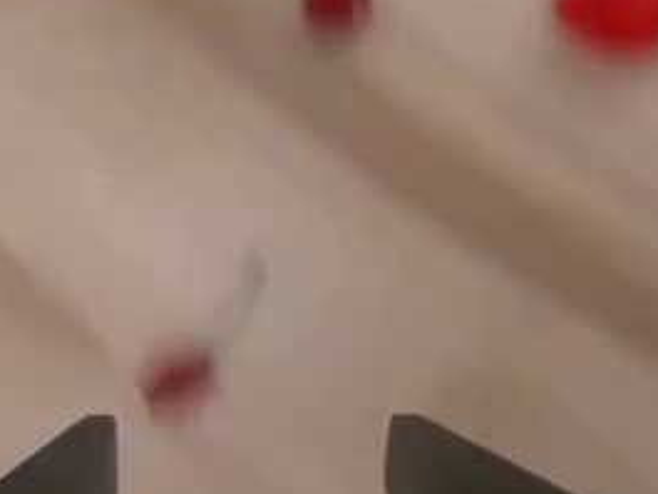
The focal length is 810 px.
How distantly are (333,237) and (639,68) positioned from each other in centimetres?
12.0

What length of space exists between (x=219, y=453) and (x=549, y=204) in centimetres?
15.0

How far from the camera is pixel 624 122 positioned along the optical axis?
0.306 metres

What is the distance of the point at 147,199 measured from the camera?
30.7 centimetres

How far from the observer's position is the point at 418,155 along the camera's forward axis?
306 mm

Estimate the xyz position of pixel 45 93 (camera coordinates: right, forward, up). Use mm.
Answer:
(-114, 313, 62)

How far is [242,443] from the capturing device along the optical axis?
0.297m

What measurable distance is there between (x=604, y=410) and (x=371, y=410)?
80 mm

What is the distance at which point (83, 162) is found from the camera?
310 millimetres

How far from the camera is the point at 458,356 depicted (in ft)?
0.981

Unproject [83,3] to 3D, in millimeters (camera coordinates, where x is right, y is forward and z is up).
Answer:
(-99, 317, 98)

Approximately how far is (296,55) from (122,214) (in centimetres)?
9.0

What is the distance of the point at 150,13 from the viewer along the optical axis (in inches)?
12.40

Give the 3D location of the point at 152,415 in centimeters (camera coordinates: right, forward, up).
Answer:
(-6.8, 29.9, -6.5)

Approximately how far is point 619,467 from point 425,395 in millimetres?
70

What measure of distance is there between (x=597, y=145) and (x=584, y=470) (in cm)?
11.4

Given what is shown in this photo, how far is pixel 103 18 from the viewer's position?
1.036 feet

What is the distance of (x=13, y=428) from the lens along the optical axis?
30.0cm
